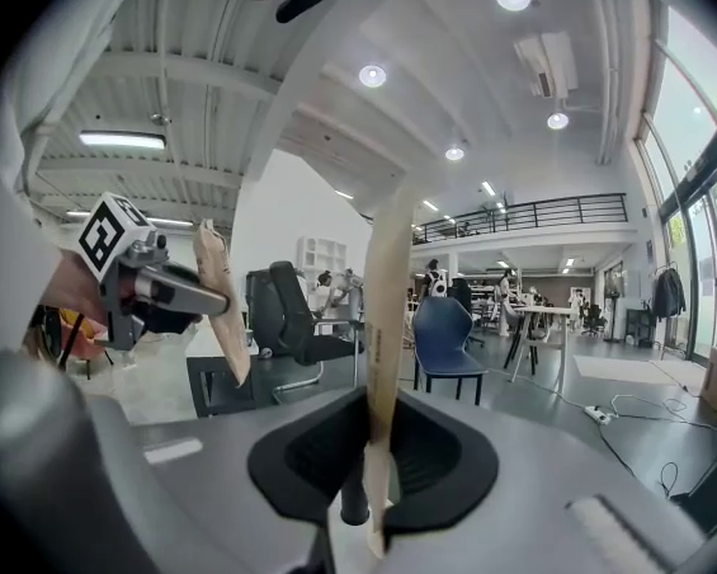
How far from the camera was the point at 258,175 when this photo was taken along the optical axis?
2.268m

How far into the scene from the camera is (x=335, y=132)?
5.064 metres

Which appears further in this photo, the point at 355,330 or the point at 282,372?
the point at 282,372

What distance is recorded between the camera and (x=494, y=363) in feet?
6.406

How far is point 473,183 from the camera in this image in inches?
215.85

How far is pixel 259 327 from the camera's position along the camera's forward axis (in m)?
2.193

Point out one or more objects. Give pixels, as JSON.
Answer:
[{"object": "thin paper strip", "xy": [383, 318]}]

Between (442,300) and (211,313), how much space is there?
140.5cm

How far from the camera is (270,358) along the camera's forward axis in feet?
7.172

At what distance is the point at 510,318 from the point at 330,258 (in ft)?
10.962

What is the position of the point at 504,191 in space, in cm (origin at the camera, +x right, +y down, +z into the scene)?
(452.1, -310.4, 465.4)

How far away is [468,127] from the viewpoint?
13.260 ft

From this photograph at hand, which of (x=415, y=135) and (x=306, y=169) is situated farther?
(x=415, y=135)

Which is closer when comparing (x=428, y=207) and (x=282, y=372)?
(x=282, y=372)

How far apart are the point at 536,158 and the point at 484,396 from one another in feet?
21.197

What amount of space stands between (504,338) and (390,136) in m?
6.586

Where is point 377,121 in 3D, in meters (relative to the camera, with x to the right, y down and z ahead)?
(0.432, -4.900, 4.614)

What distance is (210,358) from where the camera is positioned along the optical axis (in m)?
0.856
